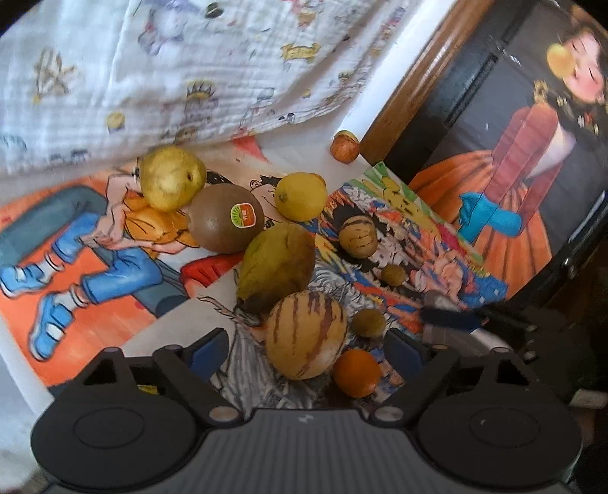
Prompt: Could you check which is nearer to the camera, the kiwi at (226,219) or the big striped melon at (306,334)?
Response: the big striped melon

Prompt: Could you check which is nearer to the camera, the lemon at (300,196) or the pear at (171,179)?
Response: the pear

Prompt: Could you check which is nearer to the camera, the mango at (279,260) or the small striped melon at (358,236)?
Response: the mango

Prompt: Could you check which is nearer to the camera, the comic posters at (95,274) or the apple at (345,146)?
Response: the comic posters

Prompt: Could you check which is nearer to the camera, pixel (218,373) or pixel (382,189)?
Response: pixel (218,373)

